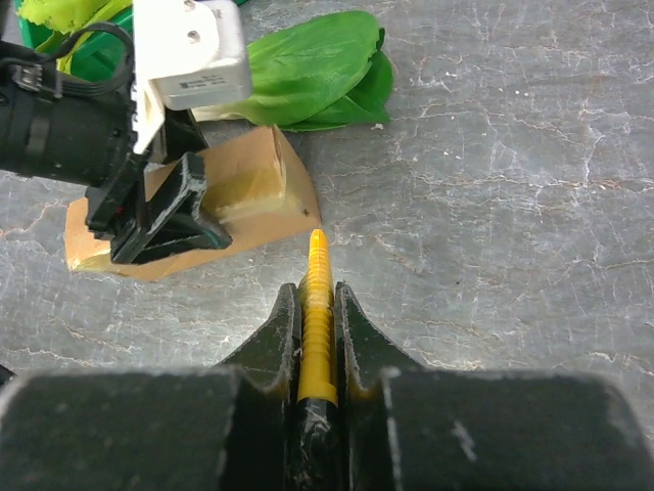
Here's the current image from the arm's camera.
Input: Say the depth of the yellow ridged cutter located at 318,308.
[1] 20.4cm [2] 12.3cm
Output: [2]
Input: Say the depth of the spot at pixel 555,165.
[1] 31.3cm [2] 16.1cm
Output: [1]
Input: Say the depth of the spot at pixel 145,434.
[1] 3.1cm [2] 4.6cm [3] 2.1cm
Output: [1]
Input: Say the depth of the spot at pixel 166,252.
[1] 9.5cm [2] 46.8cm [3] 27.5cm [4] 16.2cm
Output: [3]
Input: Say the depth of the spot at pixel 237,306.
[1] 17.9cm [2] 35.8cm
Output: [2]
